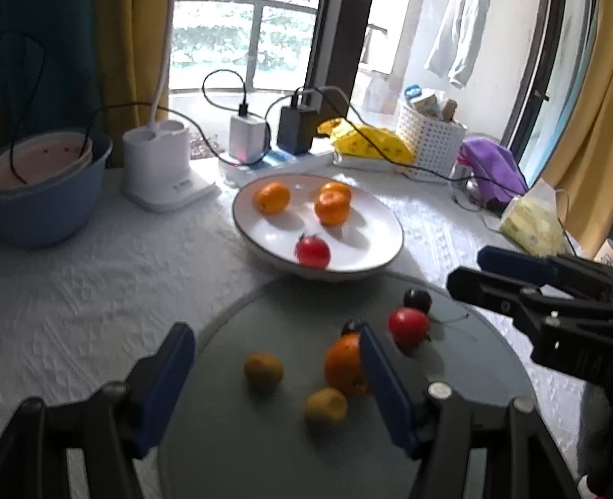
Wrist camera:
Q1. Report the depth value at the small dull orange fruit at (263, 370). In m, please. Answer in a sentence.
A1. Along the camera's viewing axis, the small dull orange fruit at (263, 370) is 0.175 metres out.

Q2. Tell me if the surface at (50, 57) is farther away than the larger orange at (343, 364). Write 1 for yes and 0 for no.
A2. 1

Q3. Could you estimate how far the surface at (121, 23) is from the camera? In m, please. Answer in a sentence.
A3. The z-distance from the camera to the surface at (121, 23) is 0.217 metres.

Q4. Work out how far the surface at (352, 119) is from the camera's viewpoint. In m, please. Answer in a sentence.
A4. From the viewpoint of this photo, the surface at (352, 119) is 0.582 metres away.

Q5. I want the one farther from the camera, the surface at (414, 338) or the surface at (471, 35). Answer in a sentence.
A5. Comparing the surface at (414, 338) with the surface at (471, 35), the object at greater depth is the surface at (471, 35).

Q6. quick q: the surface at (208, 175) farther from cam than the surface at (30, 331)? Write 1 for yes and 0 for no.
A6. 1

